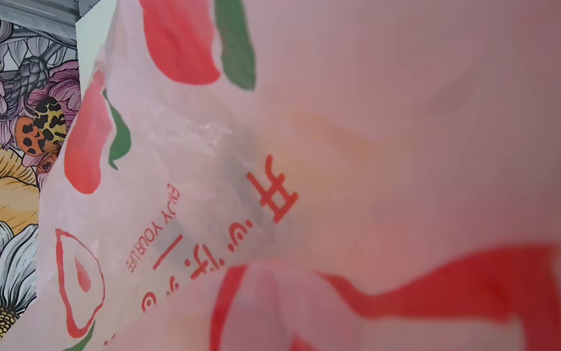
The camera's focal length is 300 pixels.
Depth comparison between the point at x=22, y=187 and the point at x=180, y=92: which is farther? point at x=22, y=187
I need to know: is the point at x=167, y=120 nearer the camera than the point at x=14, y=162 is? Yep.
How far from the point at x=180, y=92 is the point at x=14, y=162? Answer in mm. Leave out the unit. 456
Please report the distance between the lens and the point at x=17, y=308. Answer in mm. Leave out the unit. 374
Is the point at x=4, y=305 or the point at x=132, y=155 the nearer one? point at x=132, y=155
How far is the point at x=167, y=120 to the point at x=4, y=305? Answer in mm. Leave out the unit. 489
